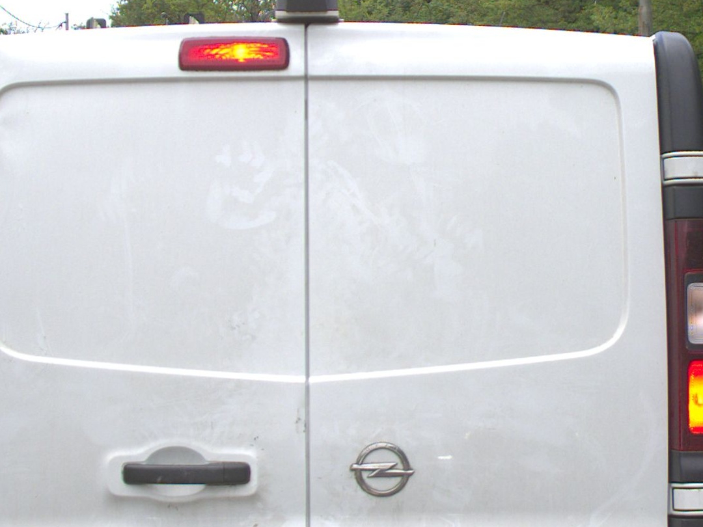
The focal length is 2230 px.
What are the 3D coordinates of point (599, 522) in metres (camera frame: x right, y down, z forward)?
(0.51, 0.53, 4.61)

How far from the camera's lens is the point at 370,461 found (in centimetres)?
463

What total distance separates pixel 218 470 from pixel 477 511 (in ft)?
1.78

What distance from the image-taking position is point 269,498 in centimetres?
458

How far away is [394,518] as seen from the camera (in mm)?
4636

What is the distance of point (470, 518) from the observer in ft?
15.2

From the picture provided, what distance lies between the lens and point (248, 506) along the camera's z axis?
14.7 ft

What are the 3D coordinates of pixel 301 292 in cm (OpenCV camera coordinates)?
(-10, 6, 464)

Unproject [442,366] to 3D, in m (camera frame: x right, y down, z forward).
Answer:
(0.19, 0.21, 4.61)

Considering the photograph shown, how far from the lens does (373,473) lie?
4587mm

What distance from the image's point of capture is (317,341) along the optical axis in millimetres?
4625

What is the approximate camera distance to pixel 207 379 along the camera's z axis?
4622mm

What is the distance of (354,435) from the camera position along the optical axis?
4.62m

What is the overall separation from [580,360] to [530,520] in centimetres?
35

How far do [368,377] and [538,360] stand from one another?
36 centimetres

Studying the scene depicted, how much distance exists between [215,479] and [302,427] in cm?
21

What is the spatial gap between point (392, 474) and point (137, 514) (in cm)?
53

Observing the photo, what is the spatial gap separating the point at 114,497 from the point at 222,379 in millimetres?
336
